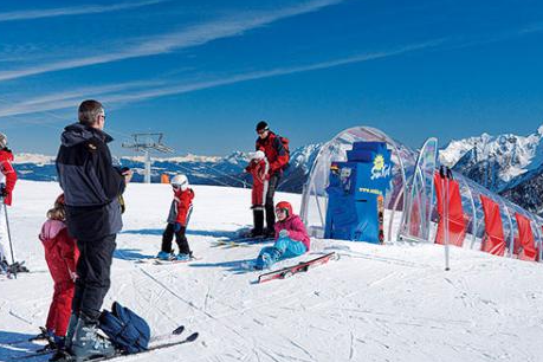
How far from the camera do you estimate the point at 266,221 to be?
994 cm

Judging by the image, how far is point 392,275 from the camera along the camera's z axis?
7.27m

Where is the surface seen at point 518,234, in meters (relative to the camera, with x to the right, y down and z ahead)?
(8.06, 1.76, 15.80)

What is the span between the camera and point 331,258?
7.89 meters

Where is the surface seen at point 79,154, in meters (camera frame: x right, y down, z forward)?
(-1.47, -0.20, 3.65)

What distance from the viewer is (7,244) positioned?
289 inches

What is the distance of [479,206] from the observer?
1436cm

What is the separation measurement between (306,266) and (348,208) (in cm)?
302

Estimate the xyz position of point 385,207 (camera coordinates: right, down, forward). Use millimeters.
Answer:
(2475, 584, 10496)

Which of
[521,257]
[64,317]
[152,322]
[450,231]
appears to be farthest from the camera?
[521,257]

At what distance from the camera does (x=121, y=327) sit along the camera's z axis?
13.5ft

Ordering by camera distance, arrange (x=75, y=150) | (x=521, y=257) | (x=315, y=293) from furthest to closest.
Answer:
(x=521, y=257)
(x=315, y=293)
(x=75, y=150)

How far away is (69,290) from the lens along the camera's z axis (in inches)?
171

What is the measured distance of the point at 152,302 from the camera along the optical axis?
19.8ft

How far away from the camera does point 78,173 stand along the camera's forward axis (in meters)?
3.66

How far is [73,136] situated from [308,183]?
848 cm

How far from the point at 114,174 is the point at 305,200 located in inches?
332

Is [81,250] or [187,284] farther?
[187,284]

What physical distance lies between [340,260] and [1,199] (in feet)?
17.6

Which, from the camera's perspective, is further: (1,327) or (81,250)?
(1,327)

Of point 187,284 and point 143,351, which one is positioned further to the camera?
point 187,284

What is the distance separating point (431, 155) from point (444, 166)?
329cm

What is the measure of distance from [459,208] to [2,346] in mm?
12053
